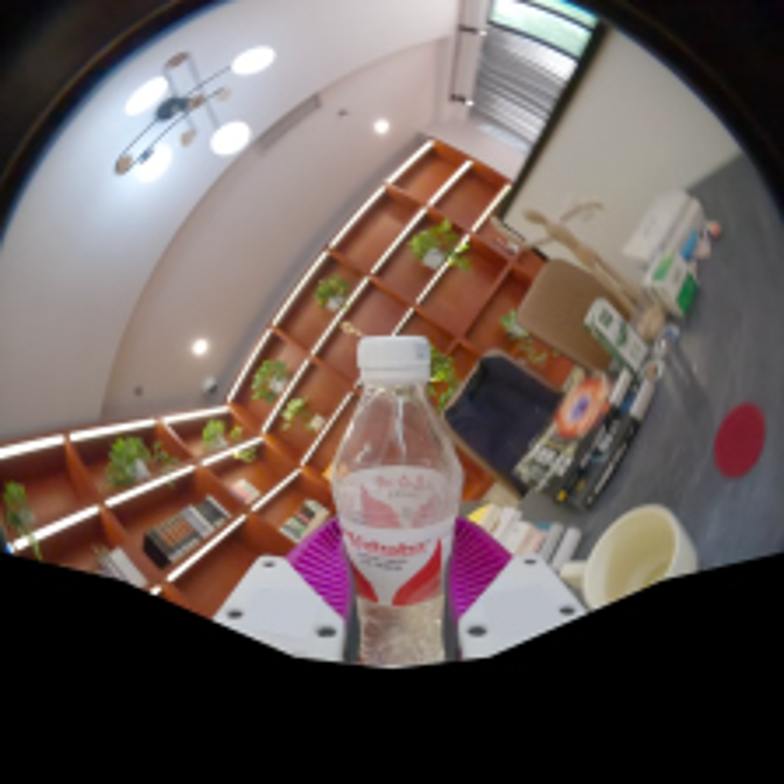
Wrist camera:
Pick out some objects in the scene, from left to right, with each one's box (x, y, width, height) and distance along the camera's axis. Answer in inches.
- wooden bookshelf: [0, 140, 542, 476]; 95.8 in
- green potted plant: [203, 420, 25, 28]; 77.9 in
- green potted plant: [252, 360, 35, 42]; 93.1 in
- green potted plant: [315, 276, 35, 36]; 91.3 in
- green potted plant: [410, 220, 59, 50]; 85.8 in
- dark chair: [444, 350, 120, 144]; 39.4 in
- brown chair: [518, 259, 112, 112]; 37.9 in
- green and white box: [584, 298, 64, 76]; 15.7 in

